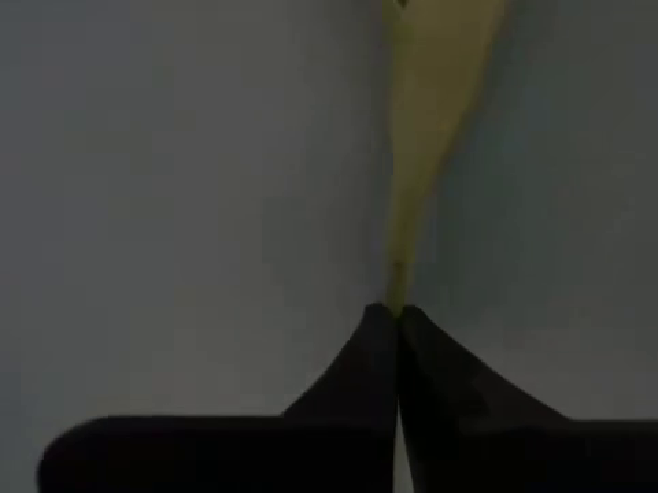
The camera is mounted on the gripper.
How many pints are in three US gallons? 24 pints
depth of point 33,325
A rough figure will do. I'd estimate 5 inches.
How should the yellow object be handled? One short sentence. Keep a steady, gentle grip on its narrow end and move it slowly so it doesn't twist or slip.
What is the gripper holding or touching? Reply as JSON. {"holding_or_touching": "narrow end of a yellow tapered object"}
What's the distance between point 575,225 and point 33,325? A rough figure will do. 6 inches or so.
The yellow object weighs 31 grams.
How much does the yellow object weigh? 31 grams
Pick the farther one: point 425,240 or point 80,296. Point 80,296.
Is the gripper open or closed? Closed, fingertips together
